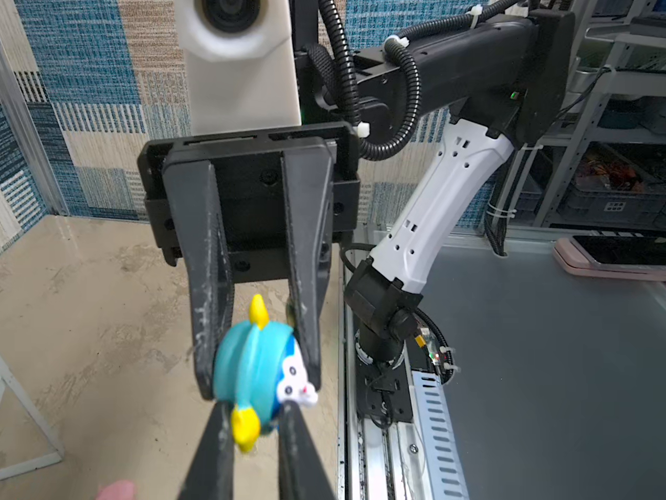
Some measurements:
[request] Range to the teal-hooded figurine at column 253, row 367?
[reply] Along the camera's viewing axis, the teal-hooded figurine at column 253, row 367 is 0.091 m out.
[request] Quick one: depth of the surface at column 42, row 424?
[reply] The image puts the surface at column 42, row 424 at a depth of 0.353 m.
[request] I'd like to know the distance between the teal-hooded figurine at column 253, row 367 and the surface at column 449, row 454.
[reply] The surface at column 449, row 454 lies at a distance from the teal-hooded figurine at column 253, row 367 of about 0.461 m.
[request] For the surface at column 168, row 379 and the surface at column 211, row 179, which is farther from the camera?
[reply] Between the surface at column 211, row 179 and the surface at column 168, row 379, the one that lies farther from the camera is the surface at column 168, row 379.
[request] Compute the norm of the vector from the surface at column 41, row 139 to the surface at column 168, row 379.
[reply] As the crow flies, the surface at column 41, row 139 to the surface at column 168, row 379 is 0.623 m.
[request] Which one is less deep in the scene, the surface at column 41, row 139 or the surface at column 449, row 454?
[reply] Between the surface at column 41, row 139 and the surface at column 449, row 454, the one closer to the camera is the surface at column 449, row 454.
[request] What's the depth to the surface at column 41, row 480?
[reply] The camera is separated from the surface at column 41, row 480 by 0.379 m.
